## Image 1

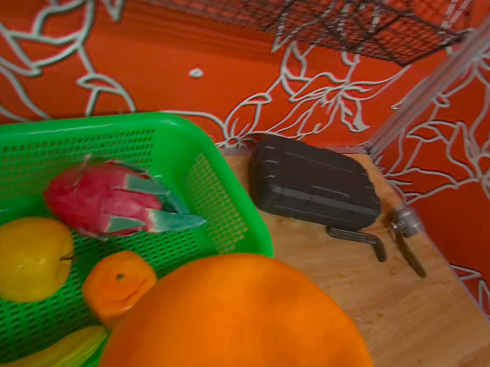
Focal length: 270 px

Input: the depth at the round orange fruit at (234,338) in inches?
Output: 2.6
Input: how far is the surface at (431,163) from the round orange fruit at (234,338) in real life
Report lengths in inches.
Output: 31.4
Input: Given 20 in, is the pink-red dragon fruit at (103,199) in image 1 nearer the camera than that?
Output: Yes
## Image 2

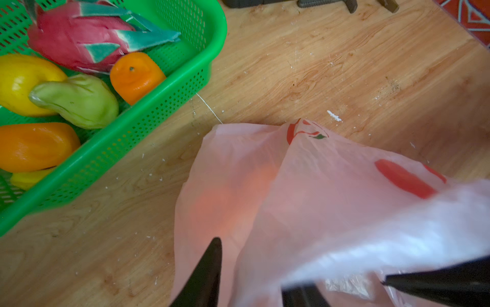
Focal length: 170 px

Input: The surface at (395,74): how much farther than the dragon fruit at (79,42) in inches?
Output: 4.1
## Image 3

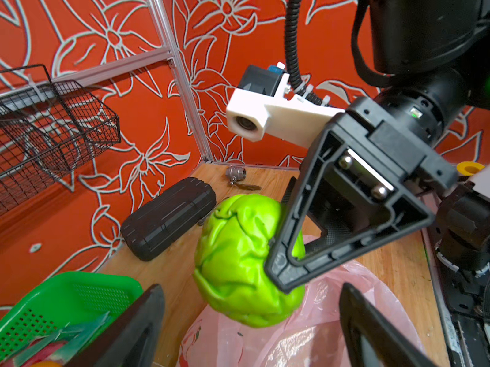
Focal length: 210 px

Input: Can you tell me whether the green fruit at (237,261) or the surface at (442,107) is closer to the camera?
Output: green fruit at (237,261)
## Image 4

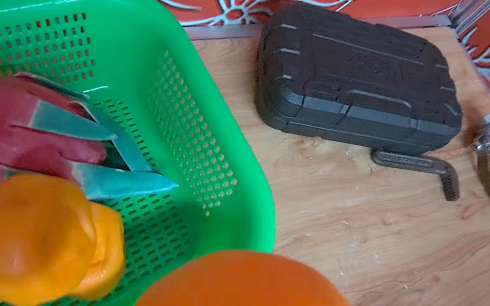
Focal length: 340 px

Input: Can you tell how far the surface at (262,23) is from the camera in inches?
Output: 19.3
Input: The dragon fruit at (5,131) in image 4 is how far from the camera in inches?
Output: 8.8
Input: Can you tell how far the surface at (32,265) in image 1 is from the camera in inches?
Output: 9.4
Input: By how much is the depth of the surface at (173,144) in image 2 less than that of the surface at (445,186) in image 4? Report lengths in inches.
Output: 6.9
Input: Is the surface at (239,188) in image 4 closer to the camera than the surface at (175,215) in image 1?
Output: Yes
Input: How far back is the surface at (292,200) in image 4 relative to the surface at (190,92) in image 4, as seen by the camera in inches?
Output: 3.4
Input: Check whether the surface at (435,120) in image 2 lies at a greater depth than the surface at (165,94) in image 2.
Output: Yes
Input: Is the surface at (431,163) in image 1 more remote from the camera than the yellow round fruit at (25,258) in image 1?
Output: Yes
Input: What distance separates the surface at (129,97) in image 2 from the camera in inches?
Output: 9.5
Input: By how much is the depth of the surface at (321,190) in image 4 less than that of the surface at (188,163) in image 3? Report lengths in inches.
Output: 18.1
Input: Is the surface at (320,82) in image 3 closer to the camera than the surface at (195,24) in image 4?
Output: No
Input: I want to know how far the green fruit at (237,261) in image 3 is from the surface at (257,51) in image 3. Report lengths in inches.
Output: 25.2
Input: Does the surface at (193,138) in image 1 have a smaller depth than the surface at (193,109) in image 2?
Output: No
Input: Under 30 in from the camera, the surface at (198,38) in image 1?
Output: Yes
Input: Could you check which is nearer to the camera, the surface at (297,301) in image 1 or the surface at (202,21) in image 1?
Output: surface at (297,301) in image 1
